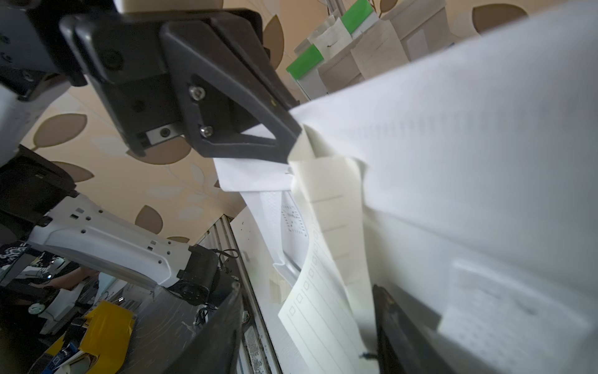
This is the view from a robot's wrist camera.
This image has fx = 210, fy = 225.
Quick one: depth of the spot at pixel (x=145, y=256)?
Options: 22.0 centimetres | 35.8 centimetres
35.8 centimetres
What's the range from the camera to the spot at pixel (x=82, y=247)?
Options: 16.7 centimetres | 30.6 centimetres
30.6 centimetres
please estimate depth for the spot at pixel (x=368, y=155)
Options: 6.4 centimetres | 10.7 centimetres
6.4 centimetres
